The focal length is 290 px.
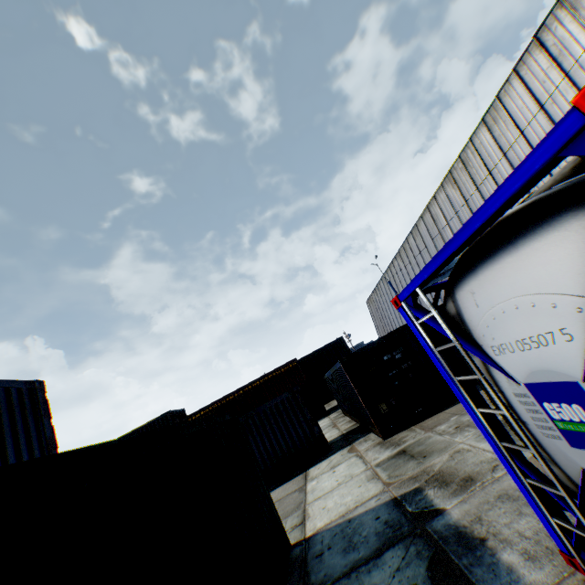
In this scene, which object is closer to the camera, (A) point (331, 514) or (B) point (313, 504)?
(A) point (331, 514)

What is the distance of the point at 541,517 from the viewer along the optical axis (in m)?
2.90

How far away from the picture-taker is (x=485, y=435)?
315 centimetres

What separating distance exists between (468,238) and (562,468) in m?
2.04

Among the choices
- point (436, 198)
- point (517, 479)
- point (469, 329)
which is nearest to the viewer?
point (469, 329)

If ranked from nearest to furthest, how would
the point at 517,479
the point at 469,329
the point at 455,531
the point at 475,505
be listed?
1. the point at 469,329
2. the point at 517,479
3. the point at 455,531
4. the point at 475,505

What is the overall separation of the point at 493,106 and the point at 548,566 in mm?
21163

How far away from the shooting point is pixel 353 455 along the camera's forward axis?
10117 mm

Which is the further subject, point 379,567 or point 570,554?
point 379,567

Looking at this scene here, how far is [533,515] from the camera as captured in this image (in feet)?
11.8

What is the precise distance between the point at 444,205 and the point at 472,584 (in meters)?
24.9

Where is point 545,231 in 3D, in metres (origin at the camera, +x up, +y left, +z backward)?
(0.36, -1.51, -1.74)

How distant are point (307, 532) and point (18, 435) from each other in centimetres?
668

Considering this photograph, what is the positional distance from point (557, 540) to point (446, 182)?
79.7 ft

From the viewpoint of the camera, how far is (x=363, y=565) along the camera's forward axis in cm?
438

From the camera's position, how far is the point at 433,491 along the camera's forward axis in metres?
5.29

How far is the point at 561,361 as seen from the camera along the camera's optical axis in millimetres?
1834

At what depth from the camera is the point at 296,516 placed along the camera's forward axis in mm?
7555

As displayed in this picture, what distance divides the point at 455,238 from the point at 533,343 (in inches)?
34.7

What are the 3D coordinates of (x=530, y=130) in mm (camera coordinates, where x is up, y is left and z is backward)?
(8268, -12135, -14906)

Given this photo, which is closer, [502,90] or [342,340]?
[502,90]

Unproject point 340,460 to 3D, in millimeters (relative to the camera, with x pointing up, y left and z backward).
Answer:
(-5972, -1709, -10414)

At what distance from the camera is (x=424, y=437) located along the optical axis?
8.16m
